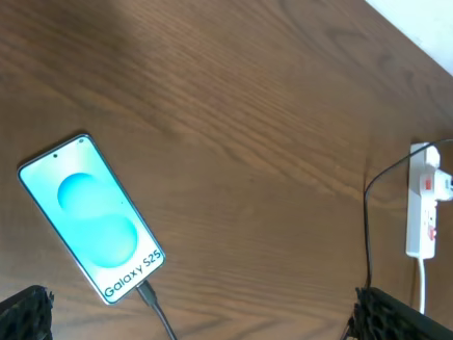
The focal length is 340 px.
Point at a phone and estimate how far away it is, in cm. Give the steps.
Pixel: (71, 183)
Endpoints: (49, 150), (140, 282)
Size in the image = √((140 − 49)² + (282 − 150)²) = 160 px
Physical size ≈ 14.5 cm
Depth = focal length × physical size / size in the image = 340 × 14.5 / 160 = 30.8 cm
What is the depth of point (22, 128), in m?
0.283
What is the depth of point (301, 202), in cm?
45.9
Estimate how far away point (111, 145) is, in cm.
32.4
